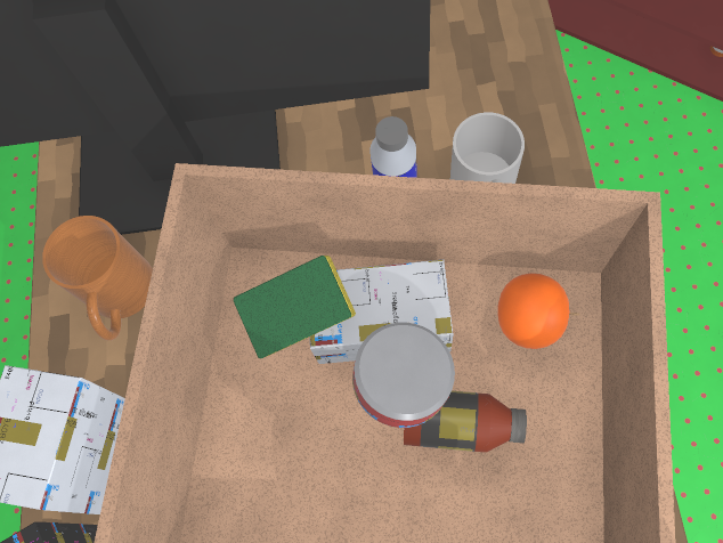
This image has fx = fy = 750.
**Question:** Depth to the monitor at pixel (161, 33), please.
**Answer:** Its depth is about 62.7 centimetres.

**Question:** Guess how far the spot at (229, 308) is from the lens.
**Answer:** That's 76.3 centimetres.

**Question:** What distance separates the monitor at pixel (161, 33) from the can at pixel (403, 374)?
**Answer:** approx 35.1 centimetres

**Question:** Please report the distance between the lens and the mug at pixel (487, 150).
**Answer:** I'd estimate 79.4 centimetres.

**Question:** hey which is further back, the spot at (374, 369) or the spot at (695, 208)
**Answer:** The spot at (695, 208) is the more distant one.

